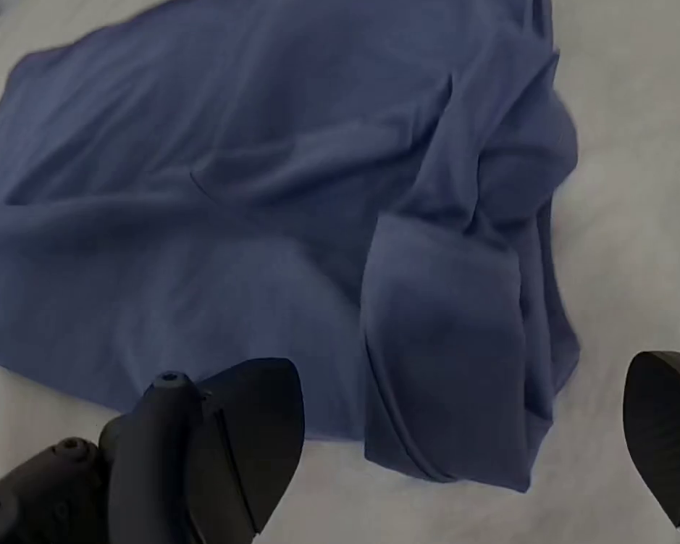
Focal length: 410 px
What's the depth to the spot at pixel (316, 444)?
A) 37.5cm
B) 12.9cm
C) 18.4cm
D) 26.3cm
C
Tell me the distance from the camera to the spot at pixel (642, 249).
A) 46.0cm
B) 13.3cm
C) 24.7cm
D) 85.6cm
B
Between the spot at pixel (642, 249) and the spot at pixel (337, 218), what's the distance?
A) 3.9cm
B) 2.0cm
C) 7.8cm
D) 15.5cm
D
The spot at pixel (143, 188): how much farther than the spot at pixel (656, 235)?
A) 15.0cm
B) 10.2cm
A
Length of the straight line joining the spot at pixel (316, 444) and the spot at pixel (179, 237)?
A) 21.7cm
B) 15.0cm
B
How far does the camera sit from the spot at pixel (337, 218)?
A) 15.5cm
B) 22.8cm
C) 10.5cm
B
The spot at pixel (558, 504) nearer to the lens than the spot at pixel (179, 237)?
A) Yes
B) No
A
